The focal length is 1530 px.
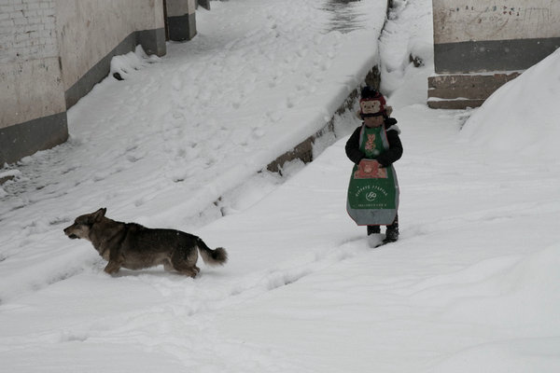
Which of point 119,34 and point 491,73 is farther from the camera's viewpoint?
point 119,34

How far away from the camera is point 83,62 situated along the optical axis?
24328 millimetres

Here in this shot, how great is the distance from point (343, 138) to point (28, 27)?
464cm

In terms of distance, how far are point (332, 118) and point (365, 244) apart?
890 centimetres

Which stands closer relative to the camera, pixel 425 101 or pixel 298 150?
pixel 298 150

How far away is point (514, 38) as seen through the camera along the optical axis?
19.6 meters

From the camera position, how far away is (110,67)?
26562 millimetres

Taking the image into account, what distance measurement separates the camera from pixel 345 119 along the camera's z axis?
825 inches

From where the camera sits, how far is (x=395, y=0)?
37781 millimetres

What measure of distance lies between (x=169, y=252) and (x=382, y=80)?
1507 centimetres

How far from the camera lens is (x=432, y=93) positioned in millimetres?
20344

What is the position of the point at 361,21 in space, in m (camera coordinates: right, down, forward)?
(1.71, -3.45, 31.95)

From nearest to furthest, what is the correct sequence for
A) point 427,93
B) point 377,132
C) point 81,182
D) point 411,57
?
point 377,132, point 81,182, point 427,93, point 411,57

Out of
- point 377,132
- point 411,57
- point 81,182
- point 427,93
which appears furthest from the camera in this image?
point 411,57

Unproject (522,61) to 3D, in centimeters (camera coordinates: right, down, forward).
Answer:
(312, -161, 1964)

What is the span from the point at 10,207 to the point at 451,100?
6.63 m

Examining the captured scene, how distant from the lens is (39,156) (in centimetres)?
1978

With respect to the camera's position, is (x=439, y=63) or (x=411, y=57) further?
(x=411, y=57)

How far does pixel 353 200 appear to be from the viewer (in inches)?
443

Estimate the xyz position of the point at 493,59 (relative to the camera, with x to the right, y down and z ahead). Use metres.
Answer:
(2.76, -1.65, 19.77)

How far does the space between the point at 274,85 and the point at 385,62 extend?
403 cm

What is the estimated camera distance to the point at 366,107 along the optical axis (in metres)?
11.0

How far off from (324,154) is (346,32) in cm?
1284
